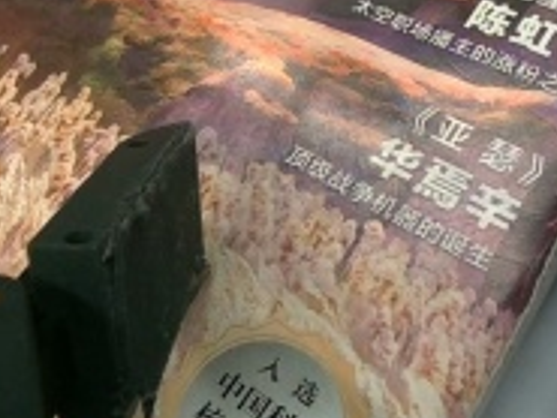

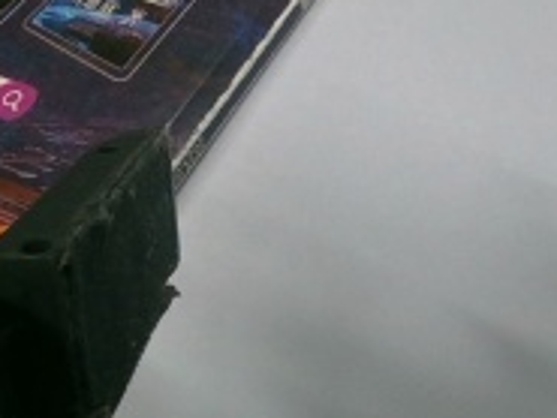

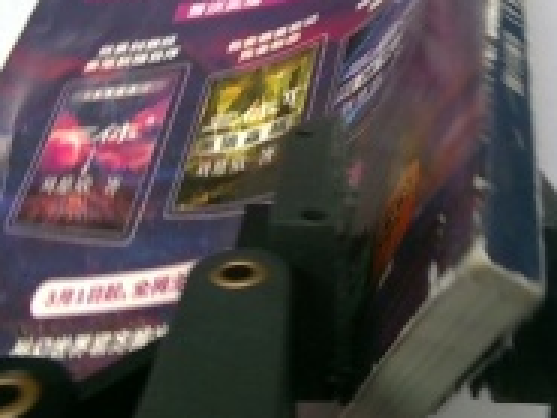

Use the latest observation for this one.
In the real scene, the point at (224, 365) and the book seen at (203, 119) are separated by 0.14 m, point to point.
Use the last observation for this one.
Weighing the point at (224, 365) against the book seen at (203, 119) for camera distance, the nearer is the point at (224, 365).
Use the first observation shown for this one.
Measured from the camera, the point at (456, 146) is 0.11 m away.
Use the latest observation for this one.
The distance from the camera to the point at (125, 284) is 0.17 m.
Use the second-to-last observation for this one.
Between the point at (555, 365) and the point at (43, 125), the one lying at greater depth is the point at (43, 125).
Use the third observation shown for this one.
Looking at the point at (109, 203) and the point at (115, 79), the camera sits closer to the point at (109, 203).
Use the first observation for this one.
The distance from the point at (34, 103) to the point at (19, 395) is 0.08 m.
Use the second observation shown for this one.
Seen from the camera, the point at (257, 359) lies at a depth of 0.12 m.
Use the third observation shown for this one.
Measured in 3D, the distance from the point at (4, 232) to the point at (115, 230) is 0.03 m.
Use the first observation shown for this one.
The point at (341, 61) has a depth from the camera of 0.12 m.
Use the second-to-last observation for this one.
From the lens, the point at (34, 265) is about 0.07 m away.
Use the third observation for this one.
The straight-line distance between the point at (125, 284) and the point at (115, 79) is 0.08 m.
